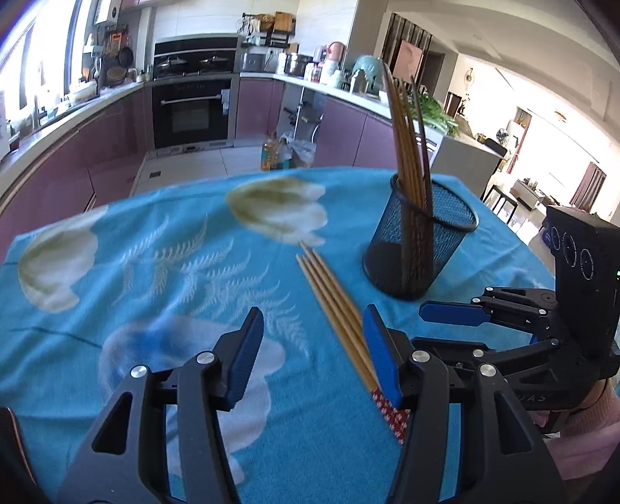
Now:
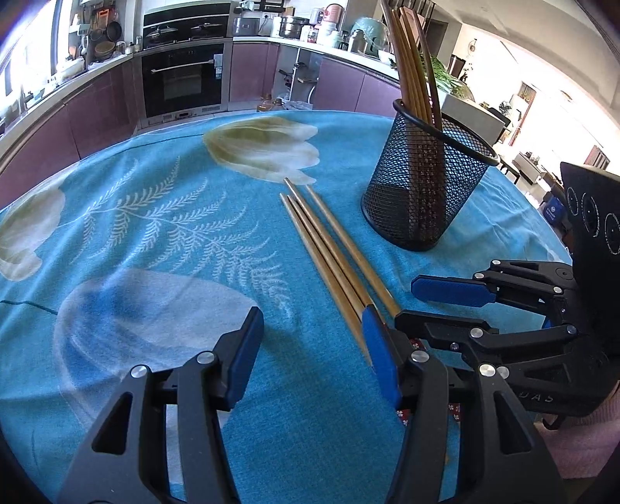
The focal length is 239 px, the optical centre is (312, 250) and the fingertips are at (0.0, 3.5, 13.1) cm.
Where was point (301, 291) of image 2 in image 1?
[316, 336]
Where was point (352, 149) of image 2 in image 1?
[354, 208]
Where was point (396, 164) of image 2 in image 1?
[391, 234]
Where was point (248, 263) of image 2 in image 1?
[273, 314]
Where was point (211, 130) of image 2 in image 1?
[233, 189]
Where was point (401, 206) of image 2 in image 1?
[395, 263]
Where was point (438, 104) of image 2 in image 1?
[427, 178]
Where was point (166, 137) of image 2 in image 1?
[191, 192]
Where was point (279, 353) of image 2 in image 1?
[299, 383]
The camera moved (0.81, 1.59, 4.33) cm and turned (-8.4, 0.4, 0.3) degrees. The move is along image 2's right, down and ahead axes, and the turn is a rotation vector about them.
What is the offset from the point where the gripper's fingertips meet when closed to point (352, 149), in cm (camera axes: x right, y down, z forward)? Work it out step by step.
Match in image 1: (354, 208)
Lens distortion: too large to triangulate
Depth ~ 25.9 cm
Right of the camera ~ 4.6 cm
Down from the camera ~ -11.7 cm
From the fingertips = (right, down, depth) - fingertips = (4.6, -11.7, 25.9) - (0.0, 3.5, 13.1) = (4.6, -15.2, 12.8) cm
Between the fingers? no
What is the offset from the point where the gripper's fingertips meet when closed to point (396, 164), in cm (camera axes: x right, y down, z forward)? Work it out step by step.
Match in image 1: (391, 234)
Lens distortion: too large to triangulate
Depth ~ 15.0 cm
Right of the camera ~ 5.8 cm
Down from the camera ~ -5.9 cm
From the fingertips = (right, down, depth) - fingertips = (5.8, -5.9, 15.0) - (0.0, 3.5, 13.1) = (5.8, -9.4, 1.9) cm
Between the fingers? no
